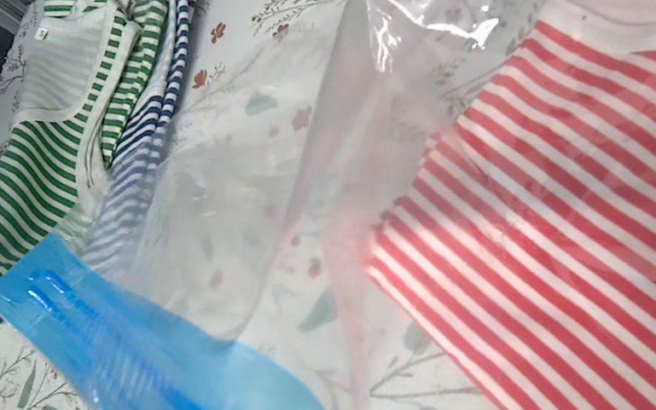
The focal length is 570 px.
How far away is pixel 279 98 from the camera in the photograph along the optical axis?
1.315ft

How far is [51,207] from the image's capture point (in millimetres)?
485

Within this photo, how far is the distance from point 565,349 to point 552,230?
0.043 metres

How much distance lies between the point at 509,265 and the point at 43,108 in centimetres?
47.5

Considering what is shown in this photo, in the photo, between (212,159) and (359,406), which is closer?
(359,406)

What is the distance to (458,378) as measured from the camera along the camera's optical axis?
9.73 inches

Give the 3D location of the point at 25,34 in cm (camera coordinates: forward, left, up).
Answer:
(73.7, 36.9, 19.1)

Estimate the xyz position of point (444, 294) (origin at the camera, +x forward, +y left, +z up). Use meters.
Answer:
(0.239, -0.049, -0.036)

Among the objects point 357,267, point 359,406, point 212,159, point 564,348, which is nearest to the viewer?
point 564,348

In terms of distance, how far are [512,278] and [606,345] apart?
4.2 cm

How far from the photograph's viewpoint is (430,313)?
0.241m

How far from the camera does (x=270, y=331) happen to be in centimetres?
32.2

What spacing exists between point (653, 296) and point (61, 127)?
0.477 meters

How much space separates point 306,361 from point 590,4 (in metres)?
0.205

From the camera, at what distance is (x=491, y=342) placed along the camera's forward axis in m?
0.222

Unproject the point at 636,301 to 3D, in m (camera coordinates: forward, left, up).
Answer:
(0.195, -0.108, -0.032)

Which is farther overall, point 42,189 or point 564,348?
point 42,189

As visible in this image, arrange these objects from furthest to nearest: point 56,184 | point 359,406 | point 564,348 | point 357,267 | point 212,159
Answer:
point 56,184 → point 212,159 → point 357,267 → point 359,406 → point 564,348

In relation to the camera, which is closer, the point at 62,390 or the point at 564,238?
the point at 564,238

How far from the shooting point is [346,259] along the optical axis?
309 millimetres

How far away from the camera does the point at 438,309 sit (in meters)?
0.240

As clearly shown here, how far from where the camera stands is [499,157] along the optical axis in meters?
0.241

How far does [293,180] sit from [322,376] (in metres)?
0.118
